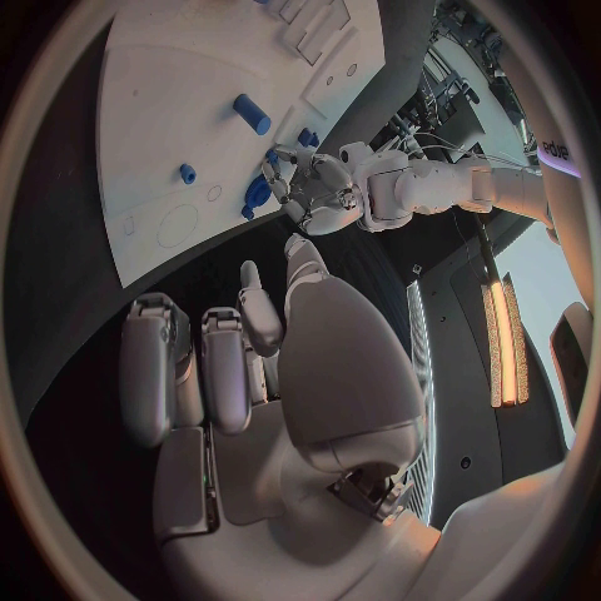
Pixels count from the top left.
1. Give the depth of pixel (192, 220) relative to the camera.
Roughly 203mm.
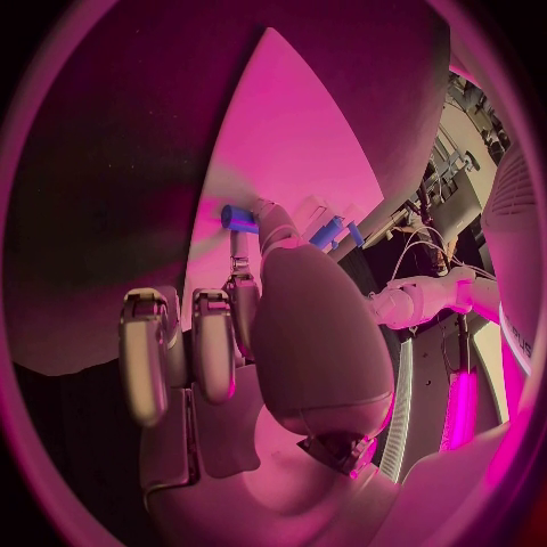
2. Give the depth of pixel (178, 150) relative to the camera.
Roughly 61mm.
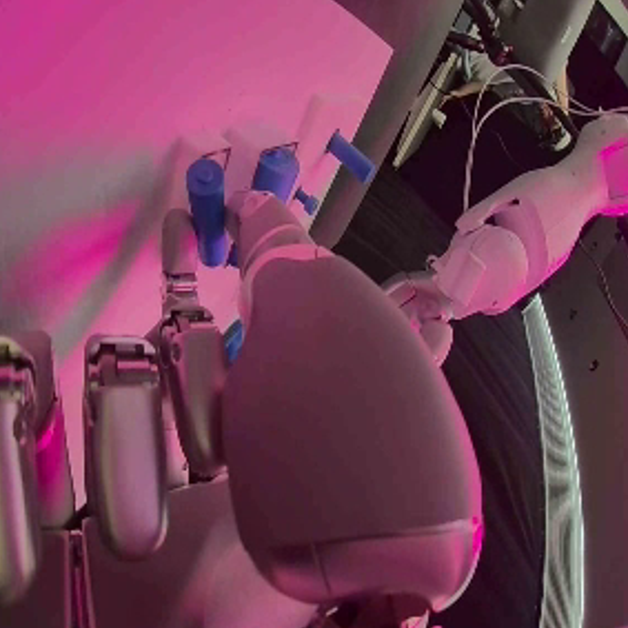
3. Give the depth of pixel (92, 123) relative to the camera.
Roughly 64mm.
